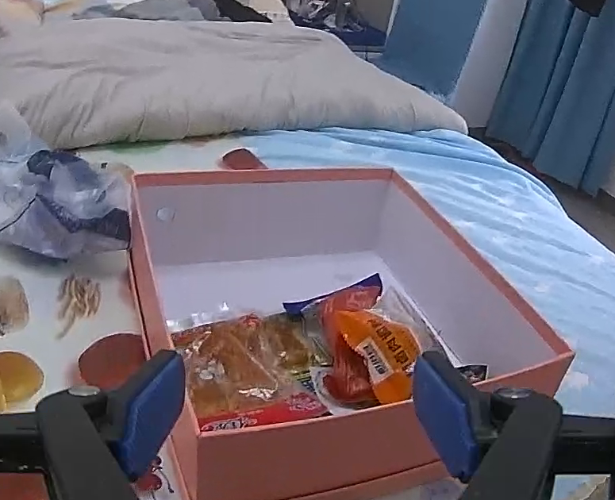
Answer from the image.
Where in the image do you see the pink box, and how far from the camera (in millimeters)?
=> (342, 458), 378 millimetres
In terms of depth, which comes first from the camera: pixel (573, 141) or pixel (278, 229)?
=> Pixel (278, 229).
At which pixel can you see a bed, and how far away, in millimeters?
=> (580, 236), 903 millimetres
